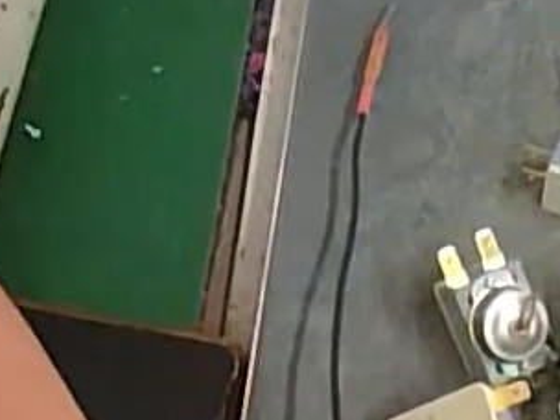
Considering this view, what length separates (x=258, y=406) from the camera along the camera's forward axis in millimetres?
372

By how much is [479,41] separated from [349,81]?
61 millimetres

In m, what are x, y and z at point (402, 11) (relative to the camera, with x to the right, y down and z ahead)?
(0.052, -0.084, 0.448)

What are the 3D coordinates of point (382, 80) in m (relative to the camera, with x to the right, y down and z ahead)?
(0.042, -0.054, 0.435)

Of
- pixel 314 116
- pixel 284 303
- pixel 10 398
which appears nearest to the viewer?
pixel 10 398

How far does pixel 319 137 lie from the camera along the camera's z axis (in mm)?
419

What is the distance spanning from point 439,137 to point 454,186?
2.4 cm

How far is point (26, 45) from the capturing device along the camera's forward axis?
1.573 feet

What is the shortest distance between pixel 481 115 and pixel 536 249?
0.064m

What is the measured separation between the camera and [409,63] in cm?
44.1

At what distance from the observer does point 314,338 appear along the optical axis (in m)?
0.381

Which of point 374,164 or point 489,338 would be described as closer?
point 489,338

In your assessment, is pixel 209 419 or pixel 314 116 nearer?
pixel 209 419

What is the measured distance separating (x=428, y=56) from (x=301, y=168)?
0.255ft

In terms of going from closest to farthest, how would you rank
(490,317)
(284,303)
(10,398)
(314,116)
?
(10,398)
(490,317)
(284,303)
(314,116)

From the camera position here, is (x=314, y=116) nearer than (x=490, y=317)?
No

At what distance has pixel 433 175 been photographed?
0.416 m

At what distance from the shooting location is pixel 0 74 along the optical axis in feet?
1.546

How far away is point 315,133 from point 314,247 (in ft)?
0.173

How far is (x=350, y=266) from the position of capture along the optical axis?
0.394 metres

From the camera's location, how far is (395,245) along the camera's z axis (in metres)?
0.399

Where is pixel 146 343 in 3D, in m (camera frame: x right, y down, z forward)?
(-0.051, 0.051, 0.399)

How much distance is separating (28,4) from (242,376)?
0.700ft
